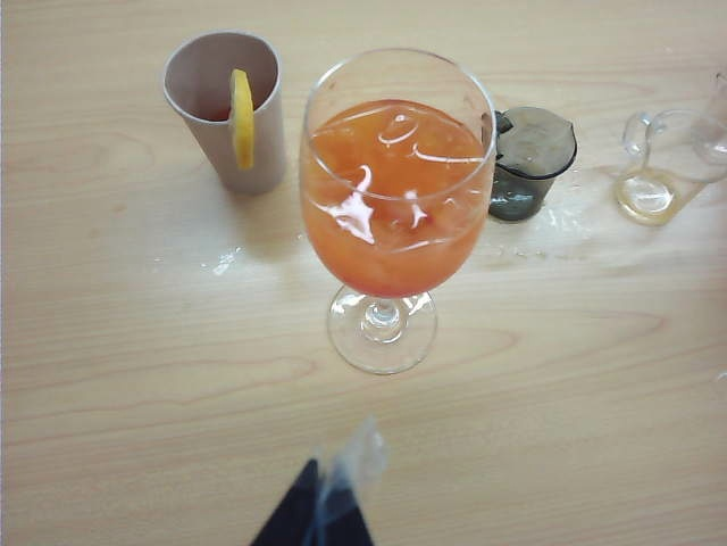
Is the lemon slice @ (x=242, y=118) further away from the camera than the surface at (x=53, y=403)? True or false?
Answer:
false
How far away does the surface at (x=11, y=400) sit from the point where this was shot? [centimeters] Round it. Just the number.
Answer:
33
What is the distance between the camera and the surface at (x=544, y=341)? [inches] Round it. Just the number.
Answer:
14
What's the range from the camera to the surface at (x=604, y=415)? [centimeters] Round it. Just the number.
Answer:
33
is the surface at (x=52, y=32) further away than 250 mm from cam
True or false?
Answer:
true
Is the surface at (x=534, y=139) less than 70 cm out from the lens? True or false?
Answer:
true
